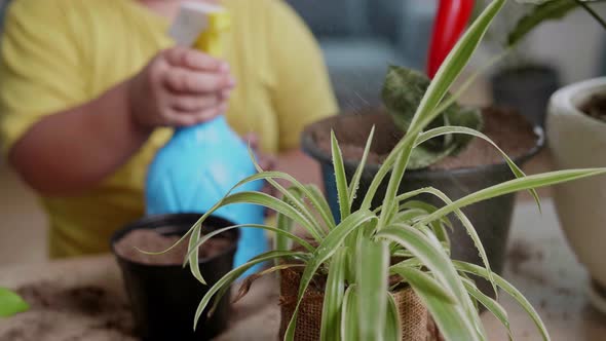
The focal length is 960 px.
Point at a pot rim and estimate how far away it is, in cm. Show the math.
Position in the image: (418, 173)
Endpoints: (303, 150), (535, 154)
Size in the image = √((535 − 303)² + (154 − 150)²) = 232 px
Real size ≈ 21.5 cm
Depth = focal length × real size / size in the image = 960 × 21.5 / 232 = 89.0 cm
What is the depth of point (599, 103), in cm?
93.8
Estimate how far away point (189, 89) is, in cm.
100.5
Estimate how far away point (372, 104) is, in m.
0.796
